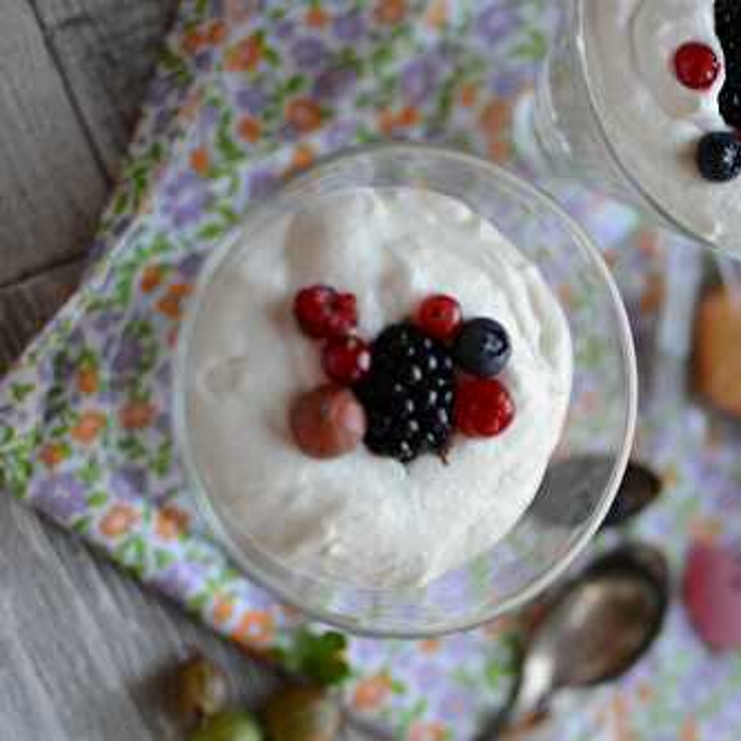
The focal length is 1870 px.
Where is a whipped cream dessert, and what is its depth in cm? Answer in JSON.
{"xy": [283, 366], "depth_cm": 34.4}
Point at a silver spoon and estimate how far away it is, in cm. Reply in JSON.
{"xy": [590, 633], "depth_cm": 43.0}
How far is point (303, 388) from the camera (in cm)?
34.4
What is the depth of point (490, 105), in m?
0.42
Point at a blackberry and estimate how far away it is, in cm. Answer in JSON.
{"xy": [408, 394], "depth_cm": 33.9}
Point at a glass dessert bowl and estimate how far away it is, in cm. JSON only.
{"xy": [406, 390], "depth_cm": 33.9}
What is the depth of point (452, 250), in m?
0.36
